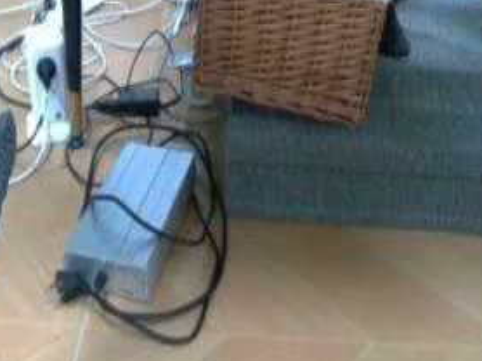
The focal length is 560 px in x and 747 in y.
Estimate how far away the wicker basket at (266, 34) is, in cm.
89.8
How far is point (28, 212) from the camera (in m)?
0.981
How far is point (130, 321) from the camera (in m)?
0.780
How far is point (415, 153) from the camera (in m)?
0.902
